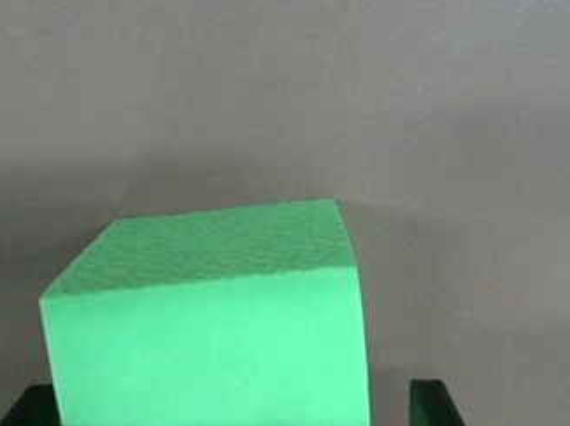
**how should u move the fingers to reach the green block at (204,332) (side, height, depth)
Use cm. Use signs: + is right and up and forward.**
-0.4, 3.0, -3.2

